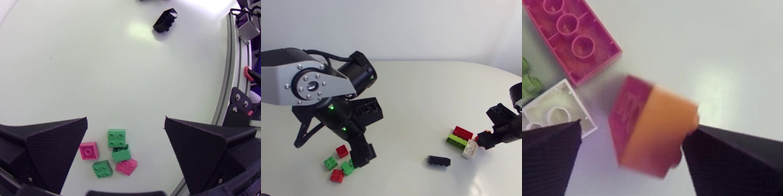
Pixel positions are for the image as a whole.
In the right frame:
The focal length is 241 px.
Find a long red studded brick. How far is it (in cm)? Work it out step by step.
Position in the image: (570, 27)
Edge pixels: (546, 43), (592, 11)
Size in pixels = √((592 − 546)² + (43 − 11)²) = 56 px
True size ≈ 3.1 cm
Depth = focal length × true size / size in pixels = 241 × 3.1 / 56 = 13.3 cm
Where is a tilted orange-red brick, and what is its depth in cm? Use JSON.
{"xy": [650, 132], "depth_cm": 9.4}
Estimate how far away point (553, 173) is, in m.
0.089
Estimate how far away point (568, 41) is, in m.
0.133
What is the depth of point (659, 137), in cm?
9.5
